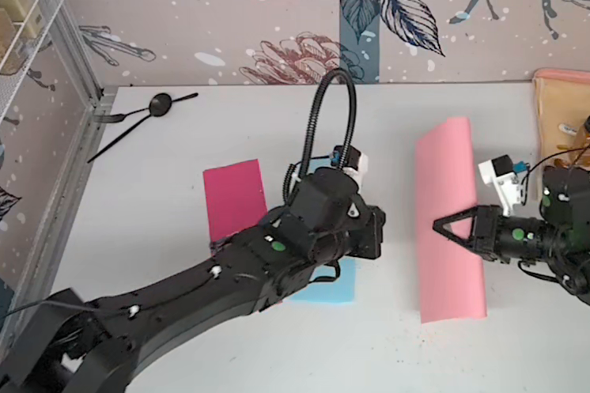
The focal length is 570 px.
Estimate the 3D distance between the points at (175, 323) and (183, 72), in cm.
83.6
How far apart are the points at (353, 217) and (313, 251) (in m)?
0.118
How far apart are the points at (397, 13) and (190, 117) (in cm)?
48.2
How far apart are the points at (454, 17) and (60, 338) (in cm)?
94.8
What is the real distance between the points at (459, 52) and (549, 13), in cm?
19.6
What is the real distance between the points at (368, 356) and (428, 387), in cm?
9.6
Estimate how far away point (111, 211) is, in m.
1.051
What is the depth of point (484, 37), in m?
1.210
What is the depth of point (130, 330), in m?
0.464
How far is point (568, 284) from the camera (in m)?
0.686
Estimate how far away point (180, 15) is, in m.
1.170
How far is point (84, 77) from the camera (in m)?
1.220
